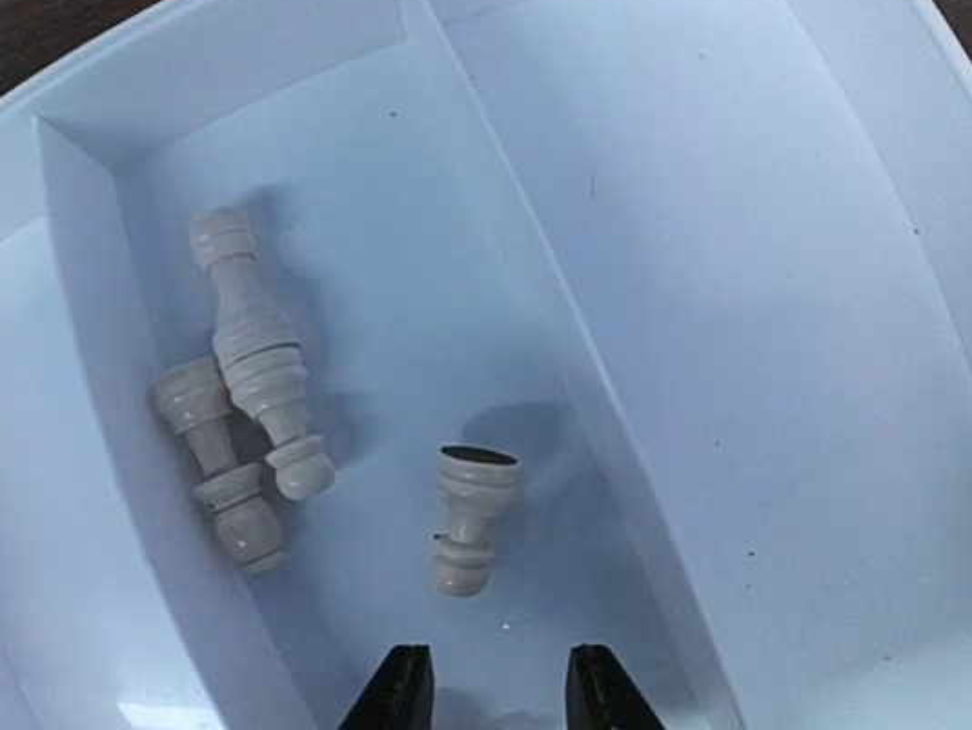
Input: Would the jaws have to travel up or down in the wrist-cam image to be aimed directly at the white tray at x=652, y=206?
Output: up
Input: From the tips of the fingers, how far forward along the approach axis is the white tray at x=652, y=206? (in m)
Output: 0.067 meters
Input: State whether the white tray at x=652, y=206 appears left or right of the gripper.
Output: right
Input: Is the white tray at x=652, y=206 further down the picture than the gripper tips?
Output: no
